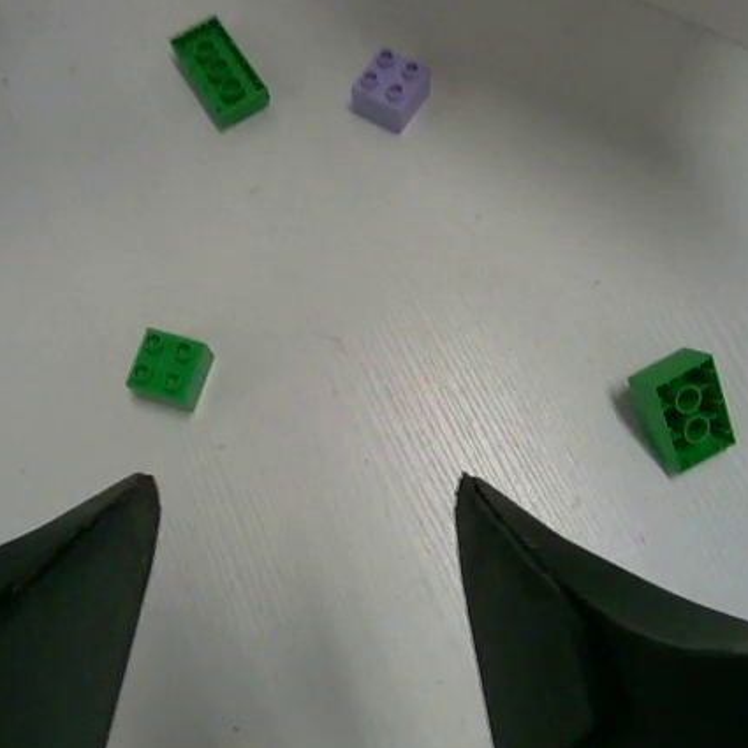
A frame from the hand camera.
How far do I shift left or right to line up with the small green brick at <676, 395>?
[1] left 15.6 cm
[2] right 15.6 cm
2
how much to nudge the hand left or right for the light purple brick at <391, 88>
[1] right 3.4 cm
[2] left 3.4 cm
1
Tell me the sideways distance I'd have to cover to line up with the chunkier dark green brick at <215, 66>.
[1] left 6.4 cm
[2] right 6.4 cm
1
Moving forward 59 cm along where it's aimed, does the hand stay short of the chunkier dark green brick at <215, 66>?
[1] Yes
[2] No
2
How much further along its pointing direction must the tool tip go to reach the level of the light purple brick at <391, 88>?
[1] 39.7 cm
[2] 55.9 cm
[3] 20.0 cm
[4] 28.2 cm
4
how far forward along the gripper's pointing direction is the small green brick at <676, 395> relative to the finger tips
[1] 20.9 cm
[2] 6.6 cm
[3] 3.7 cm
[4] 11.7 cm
4
